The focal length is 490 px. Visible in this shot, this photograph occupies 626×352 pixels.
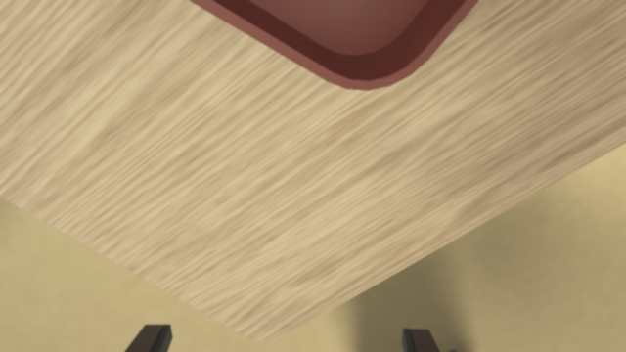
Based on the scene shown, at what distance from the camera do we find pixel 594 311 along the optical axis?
2085mm

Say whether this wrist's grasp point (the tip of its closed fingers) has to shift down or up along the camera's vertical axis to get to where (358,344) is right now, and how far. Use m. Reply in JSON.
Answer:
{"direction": "down", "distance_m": 0.647}

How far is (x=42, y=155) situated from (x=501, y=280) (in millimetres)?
1797

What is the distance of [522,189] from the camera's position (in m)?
0.467

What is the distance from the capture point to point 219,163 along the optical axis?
405mm

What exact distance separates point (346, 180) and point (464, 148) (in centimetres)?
10.5

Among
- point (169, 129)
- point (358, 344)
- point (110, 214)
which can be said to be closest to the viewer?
point (169, 129)

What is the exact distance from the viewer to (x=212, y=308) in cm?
52.2

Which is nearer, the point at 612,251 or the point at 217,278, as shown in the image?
the point at 217,278

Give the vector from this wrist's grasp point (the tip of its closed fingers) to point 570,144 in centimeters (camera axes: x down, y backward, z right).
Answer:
(-7.5, -29.0, 23.8)

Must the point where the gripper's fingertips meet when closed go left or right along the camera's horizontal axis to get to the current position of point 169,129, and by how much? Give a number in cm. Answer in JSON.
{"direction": "left", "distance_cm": 10.2}

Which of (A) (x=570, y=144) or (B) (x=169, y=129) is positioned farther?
(A) (x=570, y=144)

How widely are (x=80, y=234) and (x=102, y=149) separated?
98 mm

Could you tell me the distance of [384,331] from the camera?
199.0 centimetres

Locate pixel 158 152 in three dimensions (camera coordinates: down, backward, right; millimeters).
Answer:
(-19, -391, -122)

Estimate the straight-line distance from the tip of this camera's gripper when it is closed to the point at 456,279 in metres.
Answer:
1.796

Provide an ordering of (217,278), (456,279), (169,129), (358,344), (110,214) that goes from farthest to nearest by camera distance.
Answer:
1. (358,344)
2. (456,279)
3. (217,278)
4. (110,214)
5. (169,129)

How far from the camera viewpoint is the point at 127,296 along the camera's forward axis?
1.667m

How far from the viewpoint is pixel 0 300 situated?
5.262ft

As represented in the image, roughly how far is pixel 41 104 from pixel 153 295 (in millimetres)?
1448

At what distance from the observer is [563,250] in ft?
5.906

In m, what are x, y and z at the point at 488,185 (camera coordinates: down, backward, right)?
(0.009, -0.458, 0.163)

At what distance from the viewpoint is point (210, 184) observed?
41.7 centimetres

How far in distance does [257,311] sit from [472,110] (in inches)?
12.07

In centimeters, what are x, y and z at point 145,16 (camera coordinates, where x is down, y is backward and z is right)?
(-10.5, -32.3, -11.0)

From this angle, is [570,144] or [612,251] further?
[612,251]

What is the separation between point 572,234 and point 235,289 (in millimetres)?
1596
